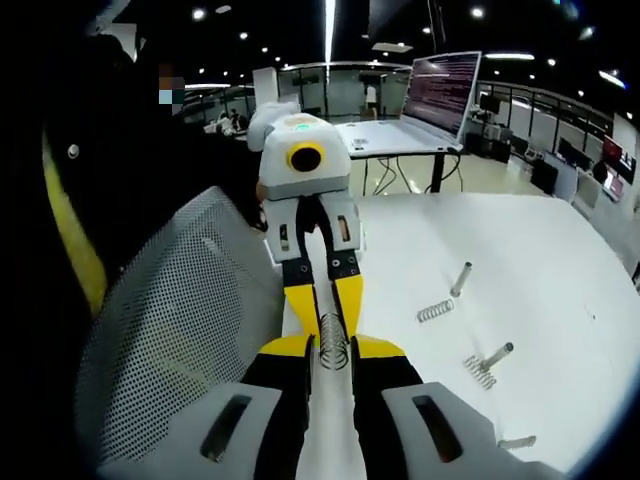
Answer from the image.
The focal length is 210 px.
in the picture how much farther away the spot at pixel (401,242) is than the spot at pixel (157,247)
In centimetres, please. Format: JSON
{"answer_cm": 21.1}
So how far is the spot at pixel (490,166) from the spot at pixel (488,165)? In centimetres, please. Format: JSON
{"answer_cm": 5.0}
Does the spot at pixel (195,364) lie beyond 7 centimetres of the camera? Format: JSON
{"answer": true}
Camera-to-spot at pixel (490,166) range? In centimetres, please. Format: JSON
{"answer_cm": 308.9}
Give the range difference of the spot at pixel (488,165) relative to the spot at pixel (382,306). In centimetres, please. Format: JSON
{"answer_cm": 283.4}
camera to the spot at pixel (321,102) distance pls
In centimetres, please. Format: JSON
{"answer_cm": 487.0}
